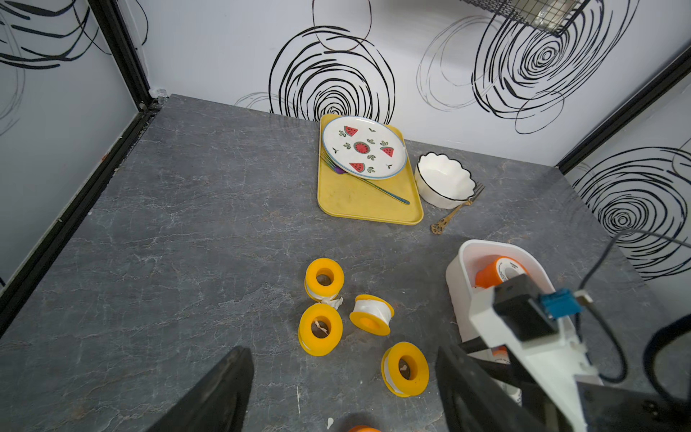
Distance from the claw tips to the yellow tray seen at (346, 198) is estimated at 40.0 cm.
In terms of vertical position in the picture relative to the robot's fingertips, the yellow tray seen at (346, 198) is further up.
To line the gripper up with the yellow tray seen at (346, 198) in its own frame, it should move 0.7 cm to the right and 9.9 cm down.
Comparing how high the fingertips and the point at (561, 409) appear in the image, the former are higher.
